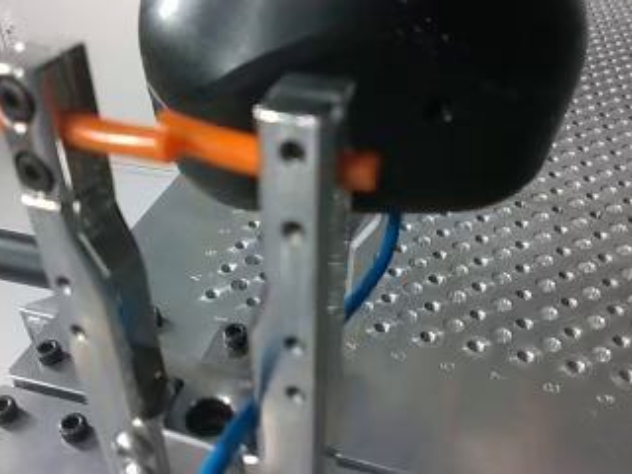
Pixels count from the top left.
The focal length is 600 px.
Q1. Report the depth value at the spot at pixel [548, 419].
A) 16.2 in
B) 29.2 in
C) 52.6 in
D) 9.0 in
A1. D

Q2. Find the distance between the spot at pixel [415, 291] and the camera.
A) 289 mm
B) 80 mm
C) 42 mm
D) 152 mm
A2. A

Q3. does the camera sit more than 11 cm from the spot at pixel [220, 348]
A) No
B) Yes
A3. B

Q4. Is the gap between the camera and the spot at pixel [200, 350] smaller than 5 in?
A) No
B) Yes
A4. A

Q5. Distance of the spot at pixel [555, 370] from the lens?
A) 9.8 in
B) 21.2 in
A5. A

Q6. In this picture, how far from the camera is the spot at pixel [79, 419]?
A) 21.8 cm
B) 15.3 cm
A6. A

